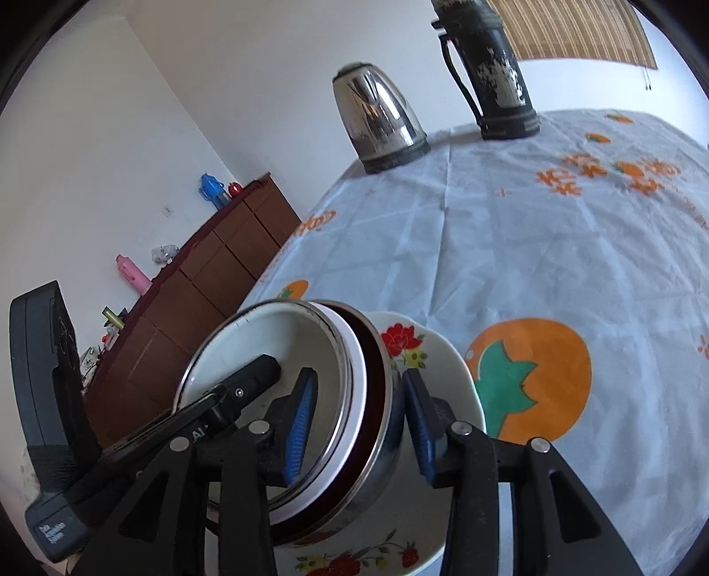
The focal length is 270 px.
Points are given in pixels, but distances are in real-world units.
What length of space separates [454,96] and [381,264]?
1.651 metres

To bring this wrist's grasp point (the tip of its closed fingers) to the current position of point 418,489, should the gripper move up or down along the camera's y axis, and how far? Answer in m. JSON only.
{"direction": "down", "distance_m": 0.054}

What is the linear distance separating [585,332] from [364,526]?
0.178 metres

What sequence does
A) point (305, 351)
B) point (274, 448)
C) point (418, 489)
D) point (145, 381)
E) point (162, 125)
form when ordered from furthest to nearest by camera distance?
1. point (162, 125)
2. point (145, 381)
3. point (305, 351)
4. point (418, 489)
5. point (274, 448)

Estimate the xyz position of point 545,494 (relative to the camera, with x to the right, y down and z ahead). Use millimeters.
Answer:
(47, 47, 43)

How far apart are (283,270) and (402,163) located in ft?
1.061

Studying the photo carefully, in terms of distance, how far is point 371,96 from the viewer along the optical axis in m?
0.412

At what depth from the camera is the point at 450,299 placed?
0.211 m

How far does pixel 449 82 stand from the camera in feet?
3.813

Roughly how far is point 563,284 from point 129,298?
7.527ft

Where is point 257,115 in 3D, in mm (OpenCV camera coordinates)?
(-818, -1556, 1736)

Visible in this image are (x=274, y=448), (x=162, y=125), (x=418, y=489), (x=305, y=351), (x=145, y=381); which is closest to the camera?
(x=274, y=448)

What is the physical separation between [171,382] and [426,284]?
1822 mm

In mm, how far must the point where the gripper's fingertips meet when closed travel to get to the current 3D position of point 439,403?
47

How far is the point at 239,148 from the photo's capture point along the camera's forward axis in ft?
6.705

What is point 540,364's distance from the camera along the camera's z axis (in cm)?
13.9

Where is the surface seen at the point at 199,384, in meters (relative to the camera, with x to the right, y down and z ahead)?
(-0.091, 0.046, 0.134)

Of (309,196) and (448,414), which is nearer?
(448,414)

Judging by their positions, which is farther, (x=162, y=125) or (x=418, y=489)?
(x=162, y=125)

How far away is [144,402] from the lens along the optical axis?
1.238 meters

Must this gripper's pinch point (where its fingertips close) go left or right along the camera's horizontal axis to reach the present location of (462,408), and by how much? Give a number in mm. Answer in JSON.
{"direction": "right", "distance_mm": 47}

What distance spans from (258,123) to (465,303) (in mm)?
2381

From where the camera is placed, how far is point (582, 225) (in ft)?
0.605

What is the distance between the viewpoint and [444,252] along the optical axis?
255 mm

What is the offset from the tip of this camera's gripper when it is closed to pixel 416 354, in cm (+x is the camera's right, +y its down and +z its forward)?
(3.2, -0.9, 1.8)

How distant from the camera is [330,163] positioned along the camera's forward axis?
1956 millimetres

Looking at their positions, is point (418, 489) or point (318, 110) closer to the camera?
point (418, 489)
